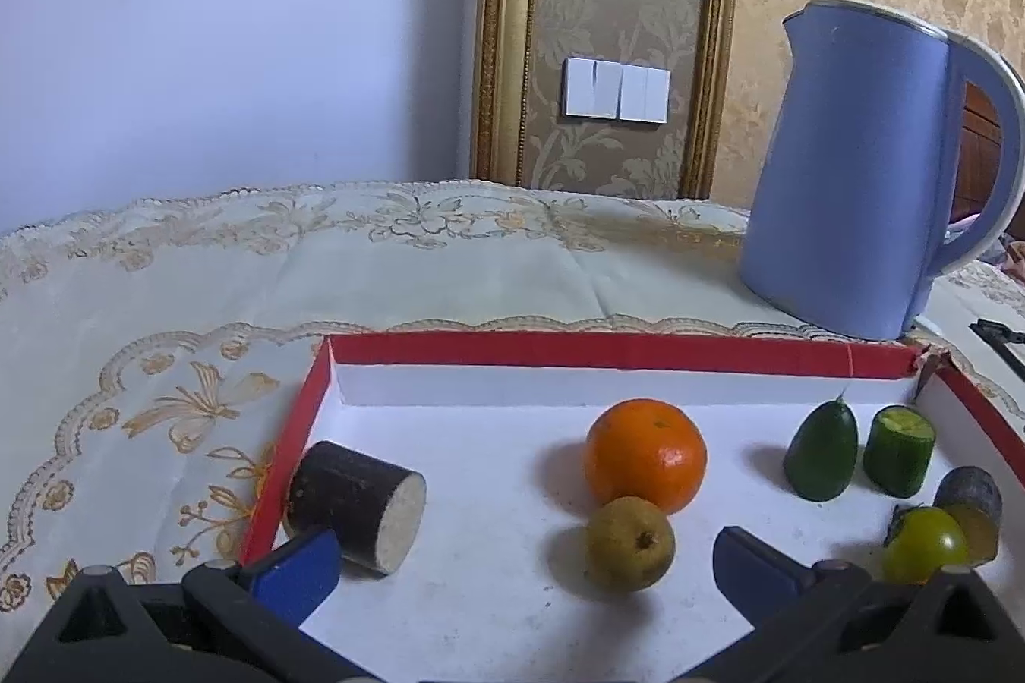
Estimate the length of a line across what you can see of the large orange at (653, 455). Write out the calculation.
Physical size ≈ 4.2 cm
Edge pixels: (585, 445), (706, 464)
Size in the image = √((706 - 585)² + (464 - 445)²) = 122 px
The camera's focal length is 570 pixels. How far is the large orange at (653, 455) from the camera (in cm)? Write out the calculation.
Depth = focal length · physical size / size in the image = 570 · 4.2 / 122 = 19.6 cm
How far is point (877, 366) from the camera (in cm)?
25.9
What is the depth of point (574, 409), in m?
0.247
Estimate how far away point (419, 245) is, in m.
0.399
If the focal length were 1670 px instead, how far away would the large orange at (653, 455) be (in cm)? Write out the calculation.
Depth = focal length · physical size / size in the image = 1670 · 4.2 / 122 = 57.5 cm
